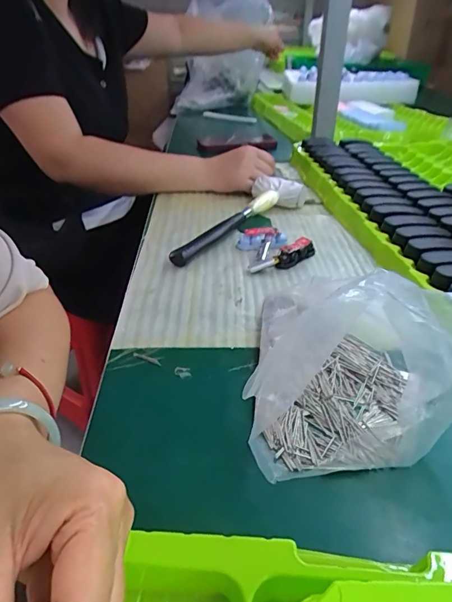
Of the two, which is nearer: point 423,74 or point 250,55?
point 250,55

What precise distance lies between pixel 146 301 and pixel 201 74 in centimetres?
104.4

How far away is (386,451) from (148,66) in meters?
2.377

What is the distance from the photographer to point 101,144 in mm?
689

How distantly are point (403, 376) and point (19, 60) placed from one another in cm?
69.9

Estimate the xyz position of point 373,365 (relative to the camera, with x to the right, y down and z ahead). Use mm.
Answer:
(118, 52, 345)

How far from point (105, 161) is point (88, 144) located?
1.53 inches

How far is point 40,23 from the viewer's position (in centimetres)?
65.7

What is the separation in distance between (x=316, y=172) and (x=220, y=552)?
0.616 meters

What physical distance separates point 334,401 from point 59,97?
631mm

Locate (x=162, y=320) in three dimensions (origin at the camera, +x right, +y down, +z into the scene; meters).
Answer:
(-0.060, 0.018, 0.407)

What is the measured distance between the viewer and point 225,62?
124.1 centimetres

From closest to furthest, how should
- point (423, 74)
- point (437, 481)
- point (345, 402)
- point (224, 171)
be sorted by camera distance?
point (437, 481) → point (345, 402) → point (224, 171) → point (423, 74)

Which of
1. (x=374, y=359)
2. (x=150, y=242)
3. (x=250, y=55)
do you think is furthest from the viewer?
(x=250, y=55)

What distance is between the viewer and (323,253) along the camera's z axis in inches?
20.27

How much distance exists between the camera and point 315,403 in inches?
12.37

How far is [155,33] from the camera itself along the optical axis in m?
1.062

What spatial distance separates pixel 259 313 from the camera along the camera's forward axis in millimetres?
411

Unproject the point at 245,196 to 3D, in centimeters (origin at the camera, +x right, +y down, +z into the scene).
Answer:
(3.0, -16.4, 67.2)

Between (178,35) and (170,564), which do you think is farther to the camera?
(178,35)

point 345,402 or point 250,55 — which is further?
point 250,55

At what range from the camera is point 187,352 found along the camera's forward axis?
1.211ft

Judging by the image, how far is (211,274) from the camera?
47.7 centimetres
